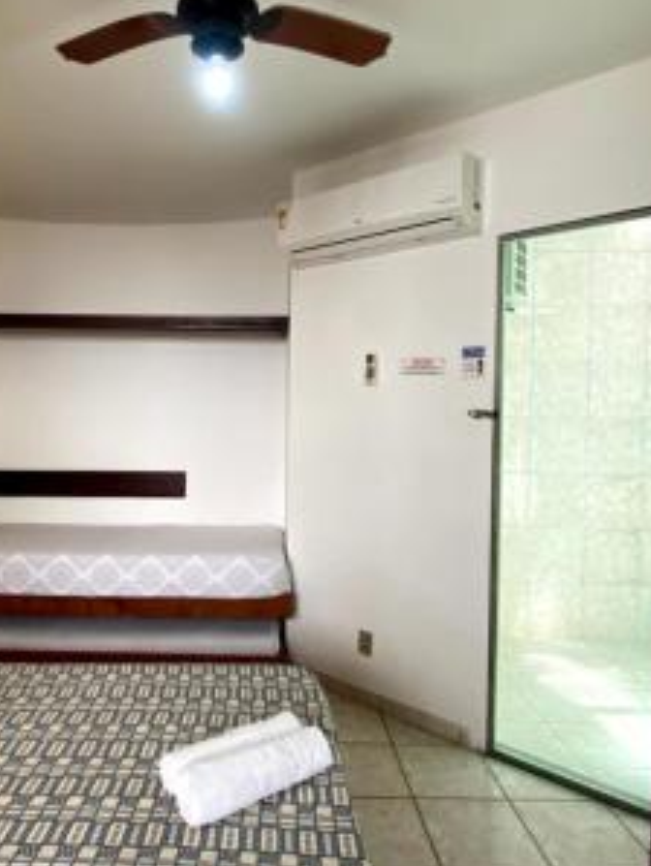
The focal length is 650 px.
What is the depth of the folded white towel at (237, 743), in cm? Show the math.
Edge pixels: (158, 777), (290, 711)
True span ~ 34.5 cm
Apparent span = sqrt((290 - 158)**2 + (777 - 711)**2) = 148 px
Distance = focal length * true span / apparent span = 650 * 34.5 / 148 = 151.5 cm
